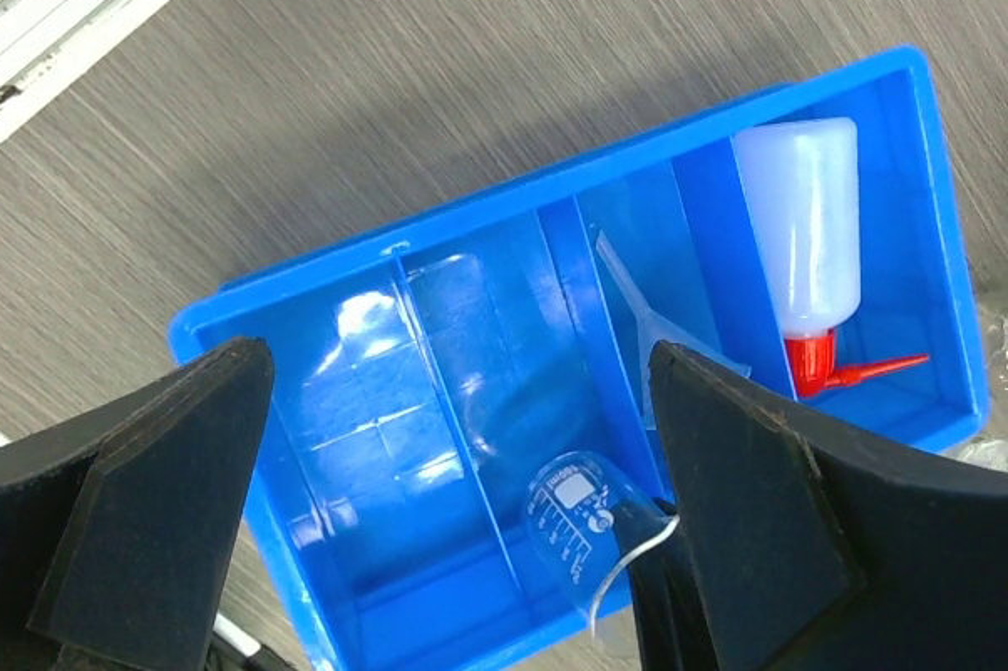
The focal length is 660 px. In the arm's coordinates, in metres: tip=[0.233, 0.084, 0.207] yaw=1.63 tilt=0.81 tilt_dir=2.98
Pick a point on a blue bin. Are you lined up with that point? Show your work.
Blue bin: at (456, 345)
Spot straight below the gripper: (378, 274)
Gap right in the image ~ 0.041 m
Gap up in the image ~ -0.038 m
Image right, in the arm's axes = (cos(yaw), sin(yaw)) = (cos(1.63), sin(1.63)) = (-0.059, 0.998)
Image up, in the arm's axes = (-sin(yaw), cos(yaw)) = (-0.998, -0.059)
Move = gap right * image right + gap up * image up = 0.041 * (-0.059, 0.998) + (-0.038) * (-0.998, -0.059) = (0.036, 0.043) m
New position = tip + move = (0.233, 0.084) + (0.036, 0.043) = (0.269, 0.127) m
Length of the move = sqrt(0.036**2 + 0.043**2) = 0.056 m
Lined up (within 0.02 m)? 0.056 >= 0.02, so no
